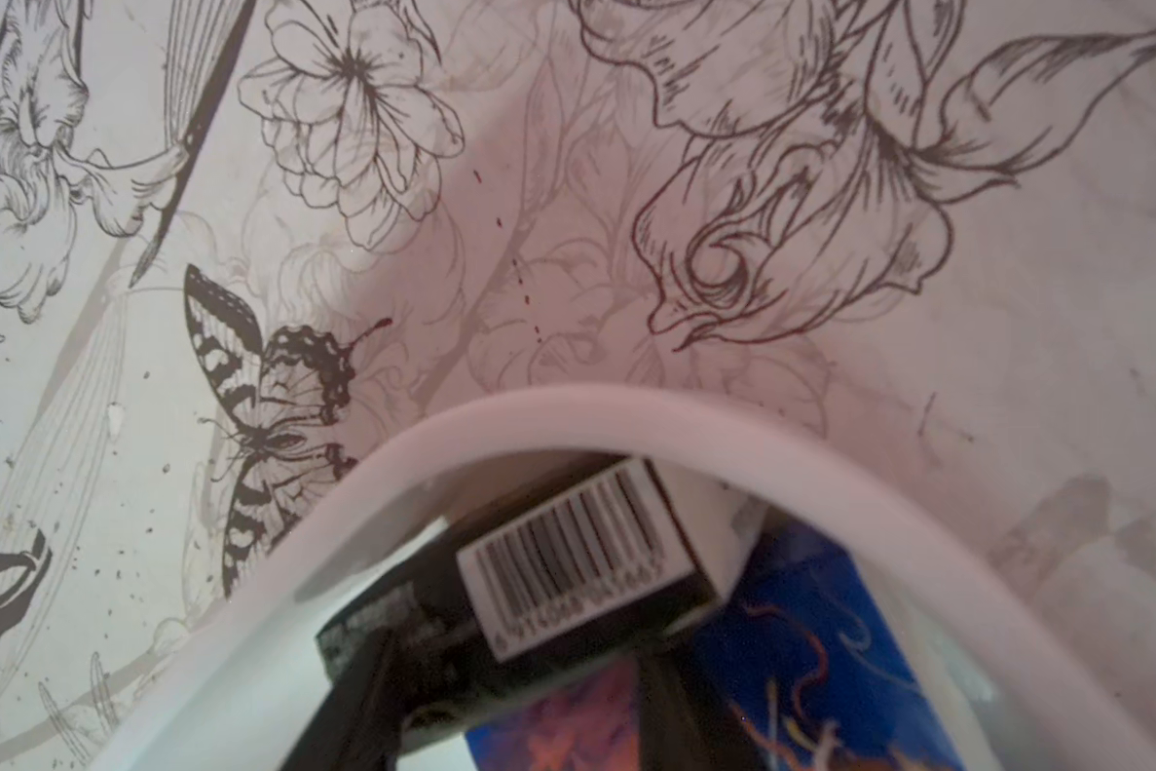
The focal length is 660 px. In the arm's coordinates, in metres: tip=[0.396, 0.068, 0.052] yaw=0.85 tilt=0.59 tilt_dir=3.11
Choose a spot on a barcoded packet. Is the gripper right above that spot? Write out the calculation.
Barcoded packet: pixel (574, 558)
Where the gripper would land: (524, 665)
Offset right in the picture: about 0.010 m
Offset up in the picture: about 0.018 m
Picture right, in the arm's axes = (cos(yaw), sin(yaw)) = (cos(0.85), sin(0.85)) = (0.660, 0.751)
Picture up, in the arm's axes = (-sin(yaw), cos(yaw)) = (-0.751, 0.660)
Move = offset right * picture right + offset up * picture up = 0.010 * (0.660, 0.751) + 0.018 * (-0.751, 0.660) = (-0.007, 0.019) m
Goal = tip + move = (0.396, 0.068) + (-0.007, 0.019) = (0.389, 0.087) m
Distance to move = sqrt((-0.007)^2 + 0.019^2) = 0.02025 m
Lined up (within 0.02 m)? 0.02025 >= 0.02, so no
